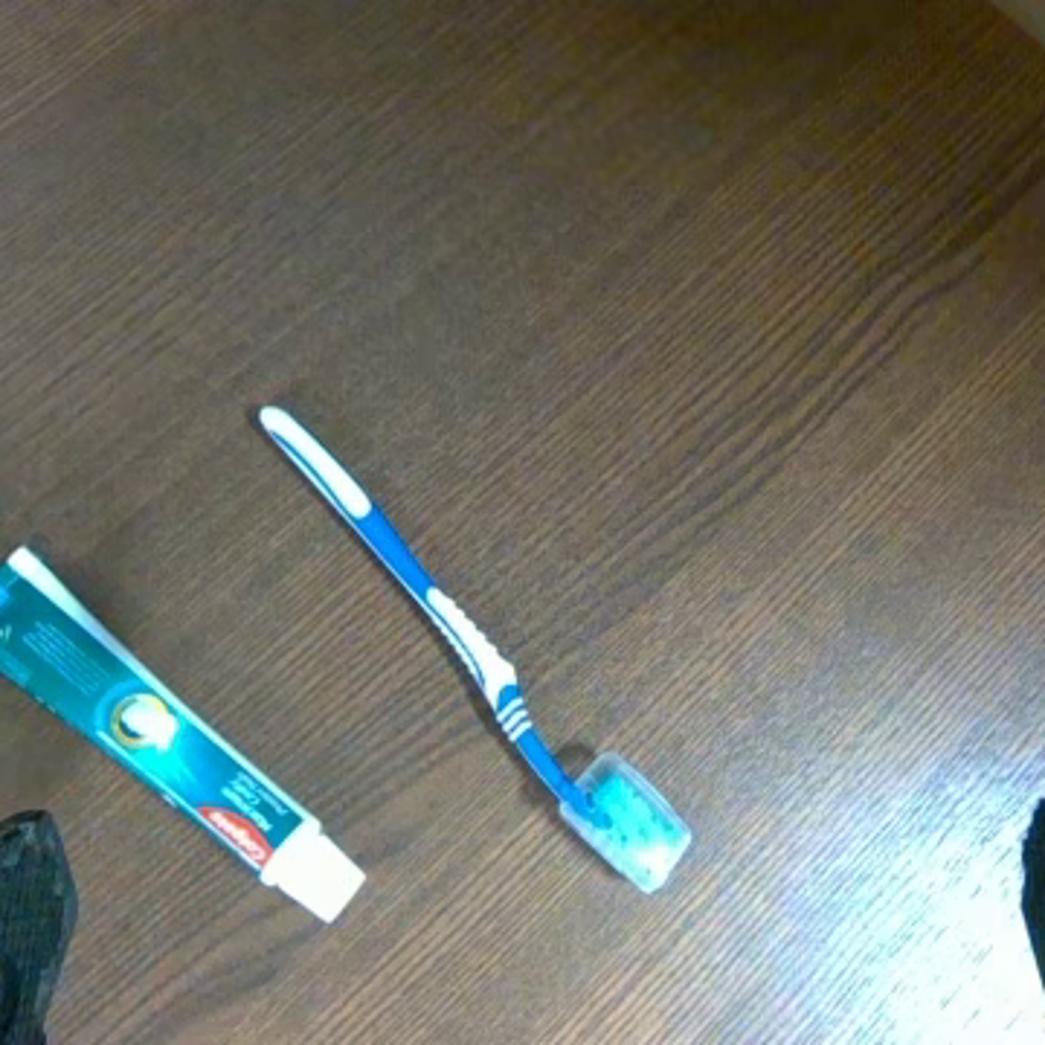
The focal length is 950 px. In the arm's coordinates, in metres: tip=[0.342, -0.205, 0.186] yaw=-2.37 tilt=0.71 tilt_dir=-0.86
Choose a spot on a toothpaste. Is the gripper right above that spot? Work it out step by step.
Toothpaste: pixel (21, 622)
Spot straight below the gripper: (483, 813)
Gap right in the picture ≈ -0.137 m
Gap up in the picture ≈ 0.053 m
Picture right, in the arm's axes = (cos(yaw), sin(yaw)) = (cos(-2.37), sin(-2.37)) = (-0.717, -0.697)
Picture up, in the arm's axes = (-sin(yaw), cos(yaw)) = (0.697, -0.717)
Move = gap right × picture right + gap up × picture up = -0.137 × (-0.717, -0.697) + 0.053 × (0.697, -0.717) = (0.135, 0.057) m
Goal = tip + move = (0.342, -0.205) + (0.135, 0.057) = (0.477, -0.148) m
Distance to move = √(0.135² + 0.057²) = 0.147 m
Lined up (within 0.02 m)? 0.147 ≥ 0.02, so no
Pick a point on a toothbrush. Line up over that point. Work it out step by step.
Toothbrush: pixel (616, 808)
Spot straight below the gripper: (483, 813)
Gap right in the picture ≈ 0.038 m
Gap up in the picture ≈ 0.002 m
Picture right, in the arm's axes = (cos(yaw), sin(yaw)) = (cos(-2.37), sin(-2.37)) = (-0.717, -0.697)
Picture up, in the arm's axes = (-sin(yaw), cos(yaw)) = (0.697, -0.717)
Move = gap right × picture right + gap up × picture up = 0.038 × (-0.717, -0.697) + 0.002 × (0.697, -0.717) = (-0.026, -0.028) m
Goal = tip + move = (0.342, -0.205) + (-0.026, -0.028) = (0.316, -0.233) m
Distance to move = √((-0.026)² + (-0.028)²) = 0.038 m
Lined up before the move (within 0.02 m)? 0.038 ≥ 0.02, so no
